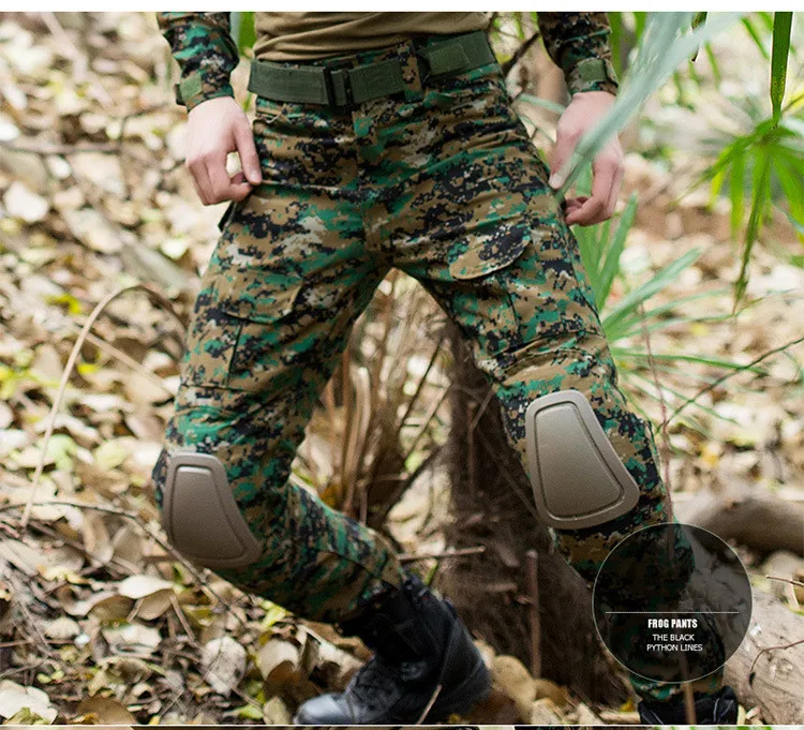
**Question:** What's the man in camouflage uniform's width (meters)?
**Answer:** around 0.52 m

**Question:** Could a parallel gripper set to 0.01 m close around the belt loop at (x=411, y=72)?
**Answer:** no

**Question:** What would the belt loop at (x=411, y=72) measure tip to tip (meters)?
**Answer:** around 0.08 m

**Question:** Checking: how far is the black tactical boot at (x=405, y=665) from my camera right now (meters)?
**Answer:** around 2.09 m

